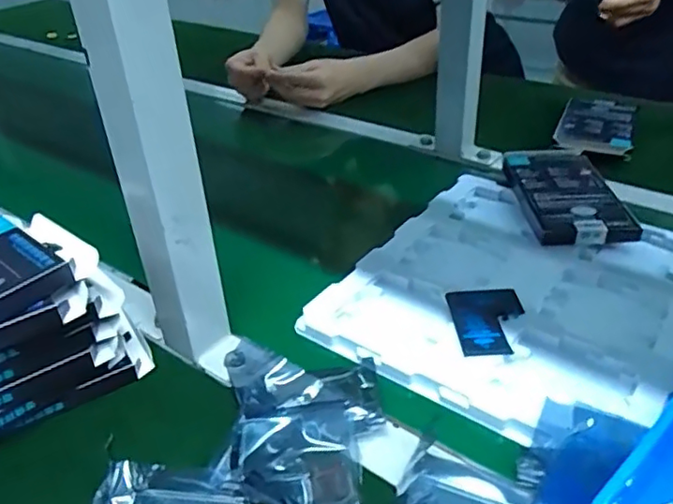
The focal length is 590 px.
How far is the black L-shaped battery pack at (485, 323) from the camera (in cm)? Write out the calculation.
Edges: (450, 311), (524, 311)
Real span ≈ 6.1 cm
Apparent span = 524 - 450 = 74 px
Distance = focal length × real span / apparent span = 590 × 6.1 / 74 = 48.6 cm
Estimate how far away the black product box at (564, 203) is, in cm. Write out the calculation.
Edges: (505, 154), (640, 239)
Real span ≈ 17.3 cm
Apparent span = √((640 - 505)² + (239 - 154)²) = 160 px
Distance = focal length × real span / apparent span = 590 × 17.3 / 160 = 63.8 cm
